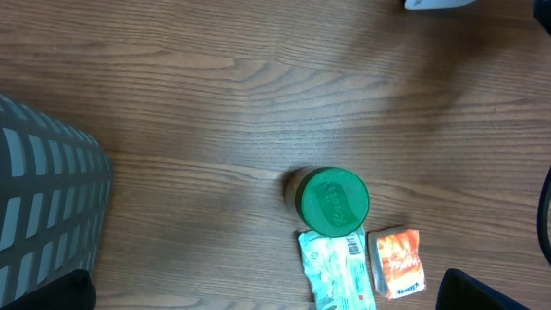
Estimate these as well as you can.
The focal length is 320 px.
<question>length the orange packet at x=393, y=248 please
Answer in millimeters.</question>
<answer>I'd put the orange packet at x=393, y=248 at 76 millimeters.</answer>
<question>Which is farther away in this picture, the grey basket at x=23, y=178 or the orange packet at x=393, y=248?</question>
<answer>The orange packet.</answer>
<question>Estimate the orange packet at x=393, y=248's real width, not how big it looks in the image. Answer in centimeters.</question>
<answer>It measures about 5.3 centimeters.</answer>
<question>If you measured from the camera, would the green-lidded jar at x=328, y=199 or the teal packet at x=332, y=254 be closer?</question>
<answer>That's the green-lidded jar.</answer>
